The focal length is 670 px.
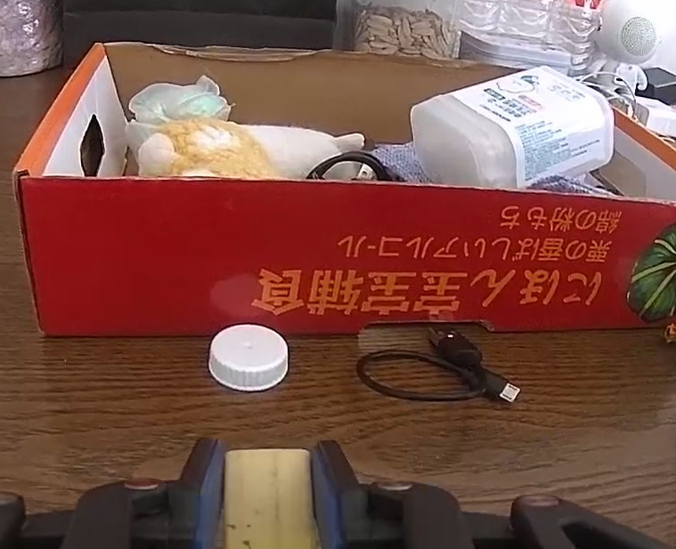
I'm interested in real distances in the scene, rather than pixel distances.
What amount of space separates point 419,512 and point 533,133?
9.07 inches

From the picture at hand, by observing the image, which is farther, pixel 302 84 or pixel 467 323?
pixel 302 84

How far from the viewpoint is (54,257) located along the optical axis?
0.752 ft

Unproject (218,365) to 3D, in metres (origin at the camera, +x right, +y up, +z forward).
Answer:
(-0.044, -0.033, 0.240)

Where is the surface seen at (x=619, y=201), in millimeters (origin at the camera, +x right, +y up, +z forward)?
(119, 31, 261)

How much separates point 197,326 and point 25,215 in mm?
81

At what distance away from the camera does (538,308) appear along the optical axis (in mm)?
287

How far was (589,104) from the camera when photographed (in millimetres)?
296

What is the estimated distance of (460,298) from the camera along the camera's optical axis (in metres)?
0.275

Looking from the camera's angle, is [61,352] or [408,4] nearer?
[61,352]

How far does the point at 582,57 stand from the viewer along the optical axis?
718mm

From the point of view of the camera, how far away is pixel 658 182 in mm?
352

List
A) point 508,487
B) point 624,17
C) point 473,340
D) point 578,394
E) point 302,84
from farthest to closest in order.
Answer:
point 624,17 → point 302,84 → point 473,340 → point 578,394 → point 508,487

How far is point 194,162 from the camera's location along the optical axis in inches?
11.19

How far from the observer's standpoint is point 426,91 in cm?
45.8

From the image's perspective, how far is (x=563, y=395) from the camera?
0.855ft

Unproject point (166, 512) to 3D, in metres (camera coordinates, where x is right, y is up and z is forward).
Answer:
(-0.026, -0.037, 0.096)

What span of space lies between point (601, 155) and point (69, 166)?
25.1cm

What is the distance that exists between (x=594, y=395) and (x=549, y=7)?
0.555 meters

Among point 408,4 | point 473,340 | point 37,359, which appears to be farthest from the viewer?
point 408,4

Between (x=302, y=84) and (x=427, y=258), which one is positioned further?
(x=302, y=84)

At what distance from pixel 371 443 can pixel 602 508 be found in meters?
0.086

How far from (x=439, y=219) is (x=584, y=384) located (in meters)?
0.097
